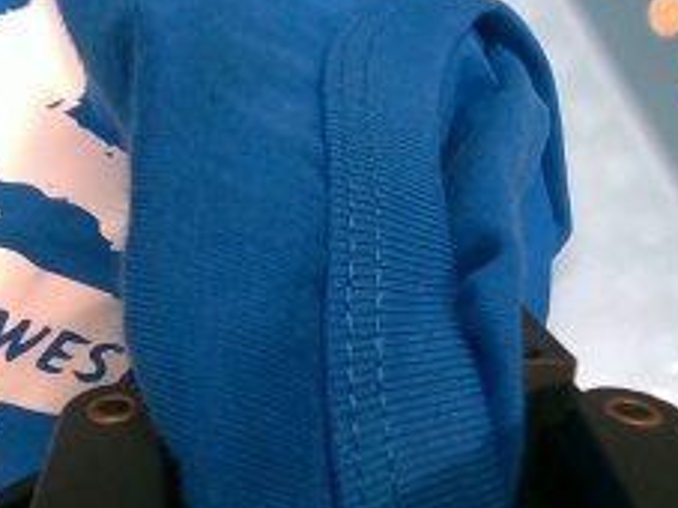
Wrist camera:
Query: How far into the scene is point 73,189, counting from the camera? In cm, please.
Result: 11.6 cm
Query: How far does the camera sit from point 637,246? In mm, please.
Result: 154 mm
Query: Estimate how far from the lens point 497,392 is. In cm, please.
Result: 7.3 cm
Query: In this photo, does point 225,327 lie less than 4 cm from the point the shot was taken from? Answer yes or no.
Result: no
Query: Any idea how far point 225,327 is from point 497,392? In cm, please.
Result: 3.1 cm
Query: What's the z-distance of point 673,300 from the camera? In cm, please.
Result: 15.3 cm
